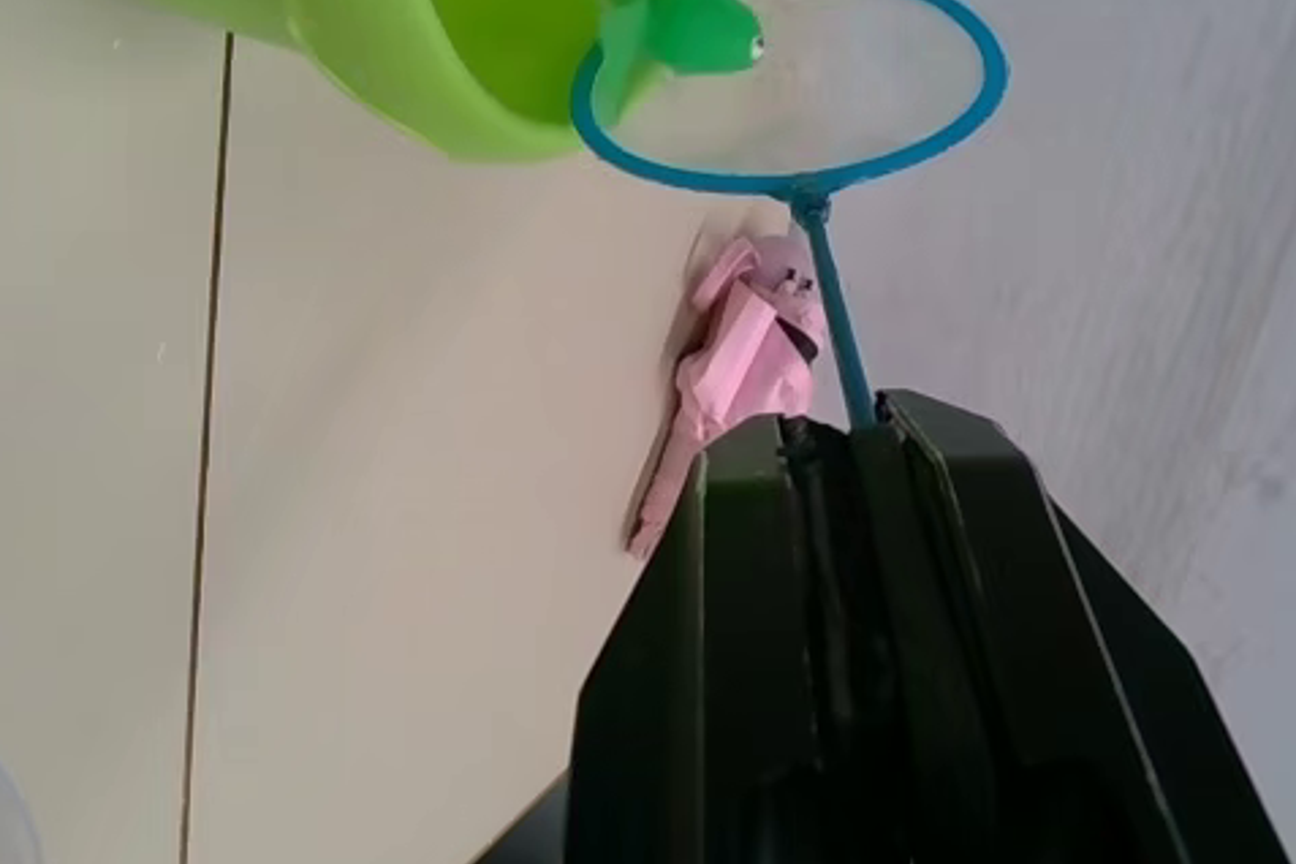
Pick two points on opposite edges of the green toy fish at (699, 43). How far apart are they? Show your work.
Real span ≈ 3.1 cm
Endpoints: (595, 36), (763, 48)
Span in pixels = √((763 − 595)² + (48 − 36)²) = 168 px
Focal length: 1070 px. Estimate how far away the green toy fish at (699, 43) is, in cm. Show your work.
Depth = focal length × real span / span in pixels = 1070 × 3.1 / 168 = 19.7 cm
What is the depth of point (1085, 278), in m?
0.667
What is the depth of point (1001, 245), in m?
0.681
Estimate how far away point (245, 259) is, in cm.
26.4
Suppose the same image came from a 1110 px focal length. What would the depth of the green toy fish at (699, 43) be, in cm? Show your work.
Depth = focal length × real span / span in pixels = 1110 × 3.1 / 168 = 20.5 cm
